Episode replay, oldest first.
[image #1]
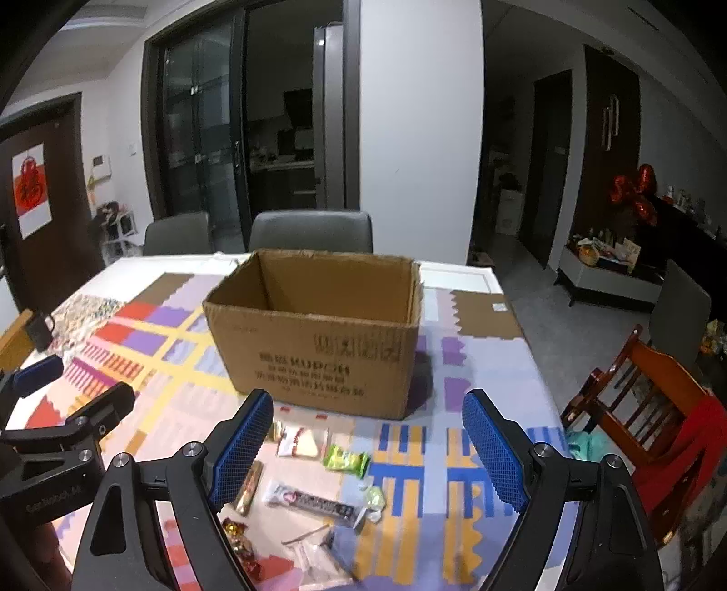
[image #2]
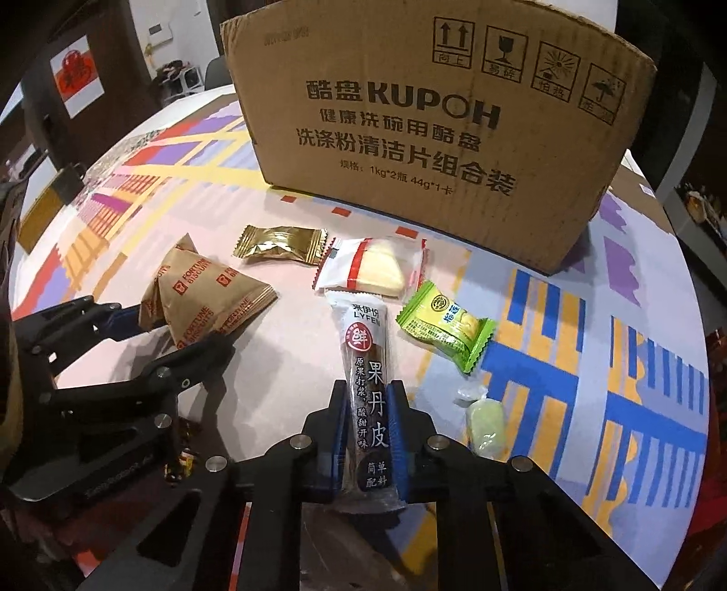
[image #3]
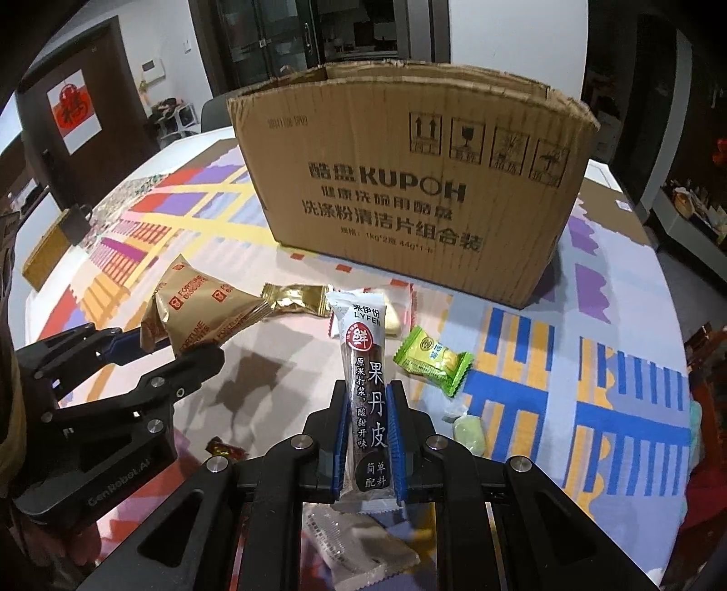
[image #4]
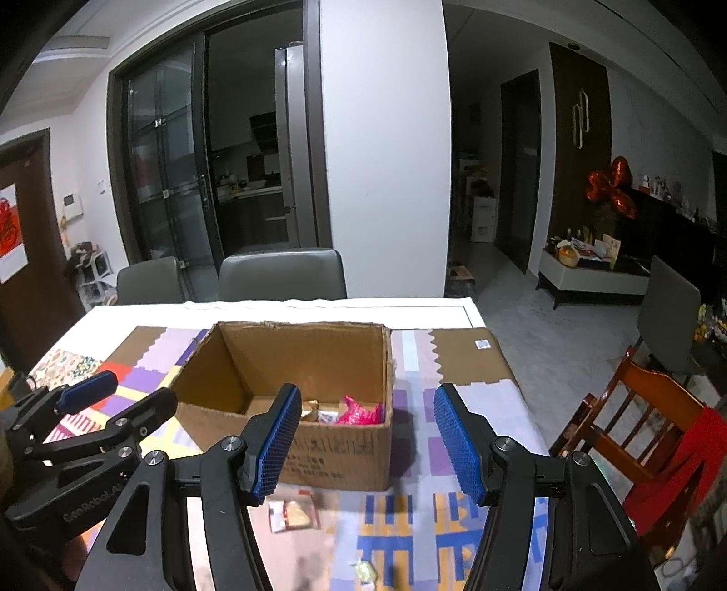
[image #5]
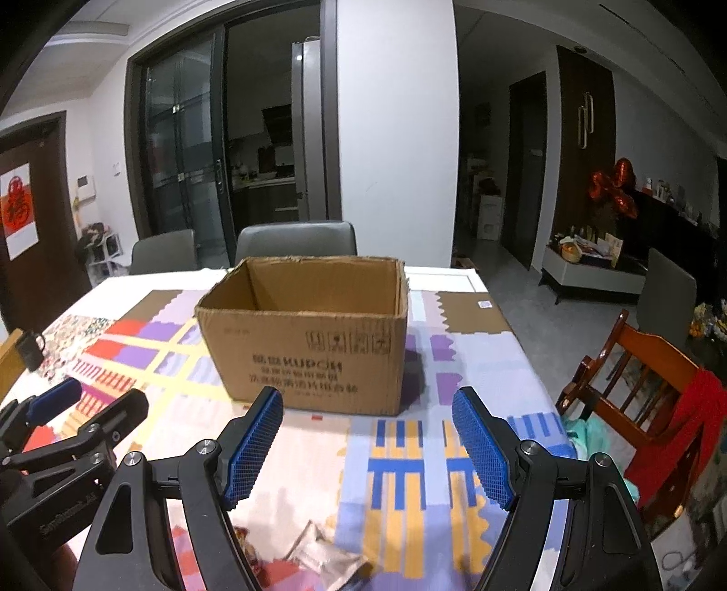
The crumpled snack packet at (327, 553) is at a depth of 17 centimeters.
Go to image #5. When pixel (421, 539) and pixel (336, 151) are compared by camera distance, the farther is pixel (336, 151).
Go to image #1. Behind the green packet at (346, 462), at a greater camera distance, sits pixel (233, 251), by 152 centimeters.
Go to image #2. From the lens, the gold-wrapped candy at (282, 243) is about 17 centimeters away.
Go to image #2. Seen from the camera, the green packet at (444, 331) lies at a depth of 13 centimeters.
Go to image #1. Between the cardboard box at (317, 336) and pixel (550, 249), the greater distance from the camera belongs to pixel (550, 249).
